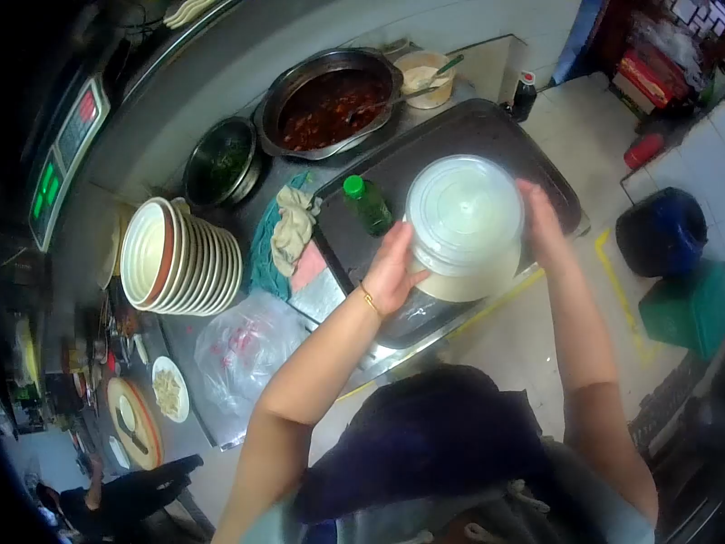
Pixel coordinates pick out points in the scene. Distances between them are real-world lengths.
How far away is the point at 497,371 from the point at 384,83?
4.216 feet

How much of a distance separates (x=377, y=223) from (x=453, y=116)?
34.0 centimetres

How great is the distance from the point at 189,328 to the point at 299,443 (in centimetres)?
59.0

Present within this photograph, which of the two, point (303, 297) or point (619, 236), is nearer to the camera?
point (303, 297)

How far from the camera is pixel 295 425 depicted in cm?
30.6

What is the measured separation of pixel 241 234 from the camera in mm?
690

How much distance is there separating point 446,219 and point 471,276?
0.172 metres

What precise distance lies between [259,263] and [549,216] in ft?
1.944

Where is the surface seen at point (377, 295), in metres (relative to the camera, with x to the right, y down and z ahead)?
(0.020, 0.032, 0.377)

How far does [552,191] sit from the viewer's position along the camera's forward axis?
488mm

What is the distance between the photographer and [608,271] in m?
1.016

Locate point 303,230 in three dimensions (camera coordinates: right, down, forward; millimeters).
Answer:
(-128, -88, 588)

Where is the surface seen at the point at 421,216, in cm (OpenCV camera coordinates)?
(8.3, -7.9, 38.6)

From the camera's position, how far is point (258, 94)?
64.7cm

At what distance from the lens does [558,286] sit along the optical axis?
0.318 meters

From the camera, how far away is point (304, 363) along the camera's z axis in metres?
0.330

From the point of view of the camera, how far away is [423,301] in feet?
1.844

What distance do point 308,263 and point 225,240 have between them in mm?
196

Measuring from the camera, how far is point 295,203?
0.612 metres

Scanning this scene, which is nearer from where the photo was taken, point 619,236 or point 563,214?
point 563,214
